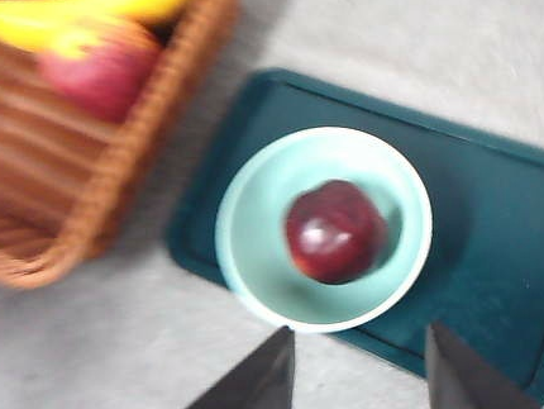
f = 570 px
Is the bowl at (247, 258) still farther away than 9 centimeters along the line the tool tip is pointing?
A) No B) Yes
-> B) Yes
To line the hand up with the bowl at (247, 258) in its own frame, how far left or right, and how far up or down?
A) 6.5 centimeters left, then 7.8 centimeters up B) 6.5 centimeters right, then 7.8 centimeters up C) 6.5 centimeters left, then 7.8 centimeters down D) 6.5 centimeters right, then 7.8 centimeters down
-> C) 6.5 centimeters left, then 7.8 centimeters down
